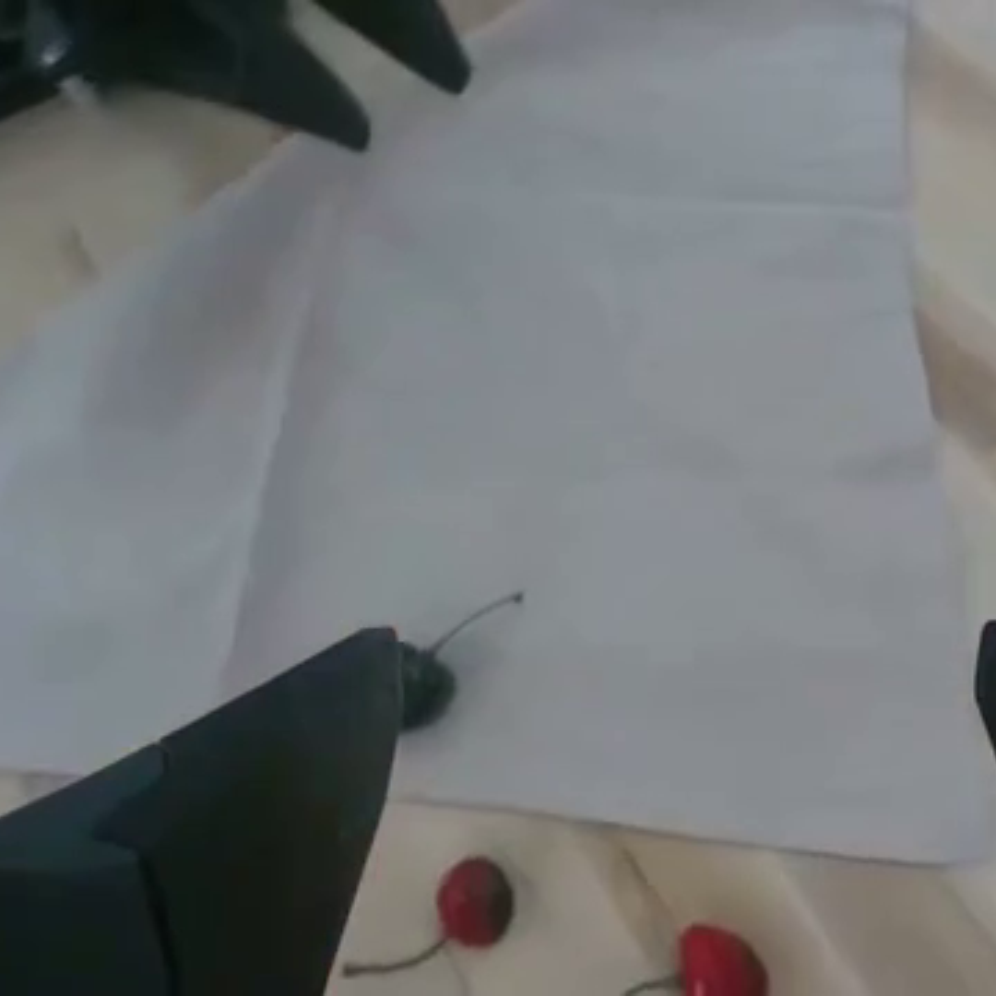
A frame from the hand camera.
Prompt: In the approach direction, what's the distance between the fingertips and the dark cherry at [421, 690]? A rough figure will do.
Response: 13 cm forward.

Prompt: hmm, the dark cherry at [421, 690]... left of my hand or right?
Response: Left, judging by the image.

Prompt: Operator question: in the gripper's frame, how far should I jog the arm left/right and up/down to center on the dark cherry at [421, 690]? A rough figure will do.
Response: It's 7 cm left and 9 cm down.

